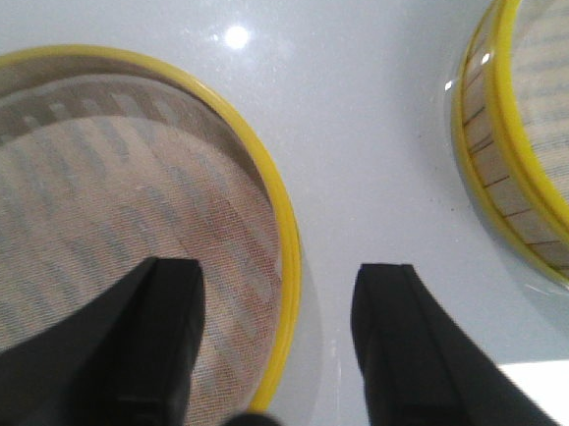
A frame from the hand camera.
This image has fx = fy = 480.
Query: Does the surface at (168,344) lie beyond 0.05 metres of the camera?
Result: yes
Query: Is the surface at (513,347) in excess of 0.5 metres from the lens?
Result: no
Query: Depth to the surface at (35,299), please.
Result: about 0.261 metres
Query: Does the surface at (459,172) or the surface at (380,411) sit farther from the camera?
Result: the surface at (459,172)
Query: Distance of the surface at (35,299) relative to the surface at (168,344)?
Result: about 0.207 metres
Query: Can you tell how far the surface at (273,67) is from the camera?
Result: about 0.289 metres
Query: How much distance lies between the surface at (439,83) and the surface at (459,172), point to point?
Result: about 0.054 metres
